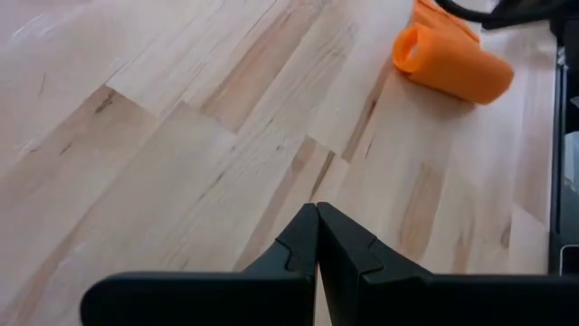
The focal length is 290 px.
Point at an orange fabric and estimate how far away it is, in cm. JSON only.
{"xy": [439, 57], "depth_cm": 26.6}
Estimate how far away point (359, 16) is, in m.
0.294
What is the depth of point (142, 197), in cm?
17.3
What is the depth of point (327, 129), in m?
0.237
